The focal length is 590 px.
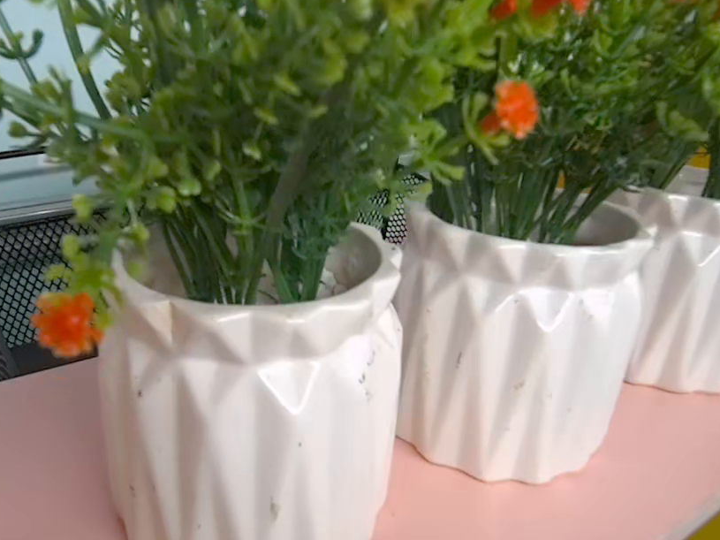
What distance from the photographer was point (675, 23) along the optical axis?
0.607ft

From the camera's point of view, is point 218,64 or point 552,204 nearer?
point 218,64

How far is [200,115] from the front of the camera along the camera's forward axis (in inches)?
3.94

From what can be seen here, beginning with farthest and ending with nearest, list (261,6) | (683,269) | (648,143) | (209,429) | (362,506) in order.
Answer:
1. (683,269)
2. (648,143)
3. (362,506)
4. (209,429)
5. (261,6)

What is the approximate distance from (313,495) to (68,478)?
97 millimetres

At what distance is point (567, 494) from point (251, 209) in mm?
153

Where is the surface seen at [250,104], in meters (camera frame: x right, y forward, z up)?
(-0.018, 0.100, 0.025)

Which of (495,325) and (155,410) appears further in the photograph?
(495,325)

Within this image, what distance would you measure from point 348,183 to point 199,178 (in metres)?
0.033

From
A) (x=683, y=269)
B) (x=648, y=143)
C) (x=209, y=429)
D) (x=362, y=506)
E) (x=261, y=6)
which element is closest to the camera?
(x=261, y=6)

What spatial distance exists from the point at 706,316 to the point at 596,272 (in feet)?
0.342

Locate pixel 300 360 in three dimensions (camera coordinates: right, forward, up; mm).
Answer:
(-14, 138, -20)

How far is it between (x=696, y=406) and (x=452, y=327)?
0.141 meters

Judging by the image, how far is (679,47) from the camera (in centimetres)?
18.5

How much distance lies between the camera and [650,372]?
0.275m

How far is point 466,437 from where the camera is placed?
20.6cm

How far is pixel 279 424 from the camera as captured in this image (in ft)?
0.452

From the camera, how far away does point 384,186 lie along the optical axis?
13.0 cm

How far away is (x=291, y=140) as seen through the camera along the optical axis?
0.352 feet

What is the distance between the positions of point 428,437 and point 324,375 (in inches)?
3.39

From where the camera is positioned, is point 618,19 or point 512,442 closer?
point 618,19

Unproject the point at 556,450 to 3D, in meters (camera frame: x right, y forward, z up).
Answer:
(0.067, 0.207, -0.060)

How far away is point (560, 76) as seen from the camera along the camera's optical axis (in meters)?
0.179
